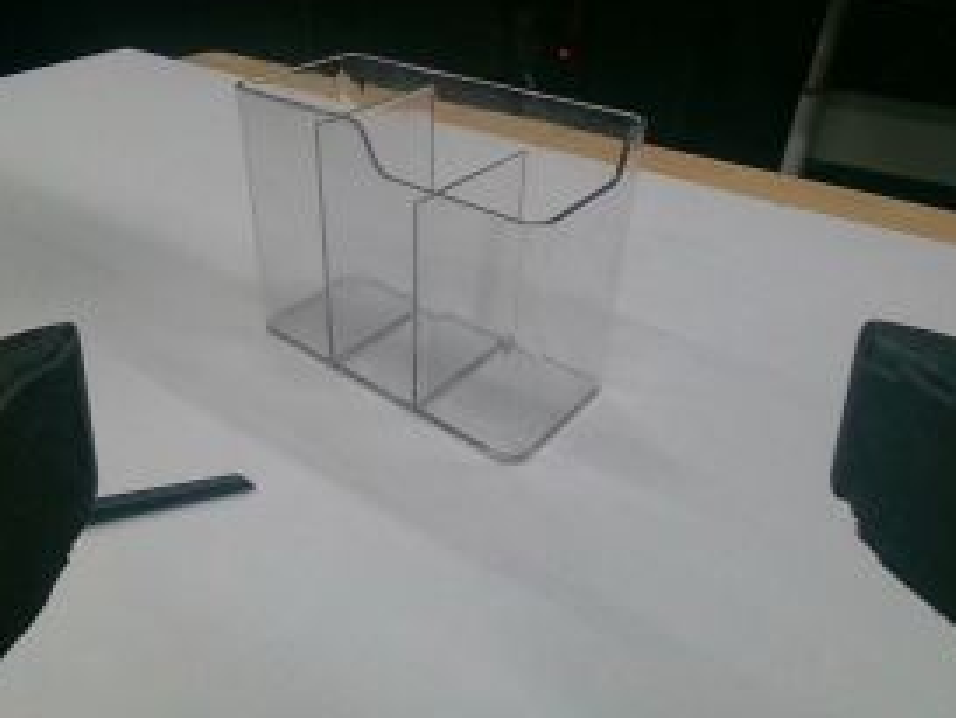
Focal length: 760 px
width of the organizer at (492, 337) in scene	13 cm.
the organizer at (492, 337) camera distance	23 cm.
